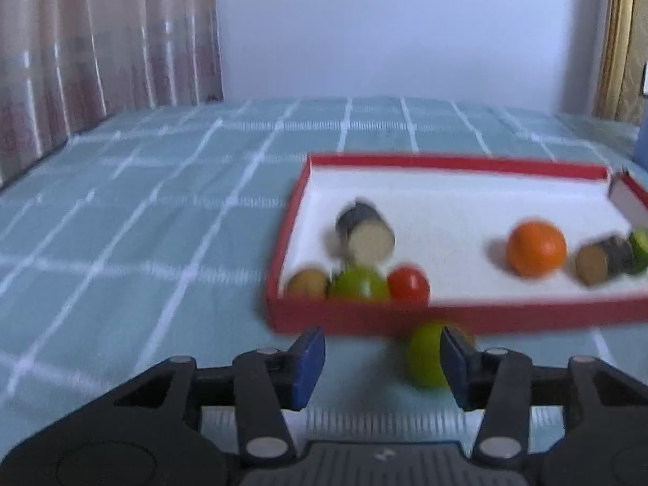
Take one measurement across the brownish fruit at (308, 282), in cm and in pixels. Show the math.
True size ≈ 2.3 cm
Opposite edges: (288, 280), (327, 284)
Size in pixels = √((327 − 288)² + (284 − 280)²) = 39 px
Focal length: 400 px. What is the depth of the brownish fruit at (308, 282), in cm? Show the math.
Distance = focal length × true size ÷ size in pixels = 400 × 2.3 ÷ 39 = 23.6 cm
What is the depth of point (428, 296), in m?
0.227
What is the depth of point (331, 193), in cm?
34.8
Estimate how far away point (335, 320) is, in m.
0.201
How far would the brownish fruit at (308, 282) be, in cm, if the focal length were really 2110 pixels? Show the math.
Distance = focal length × true size ÷ size in pixels = 2110 × 2.3 ÷ 39 = 124.4 cm
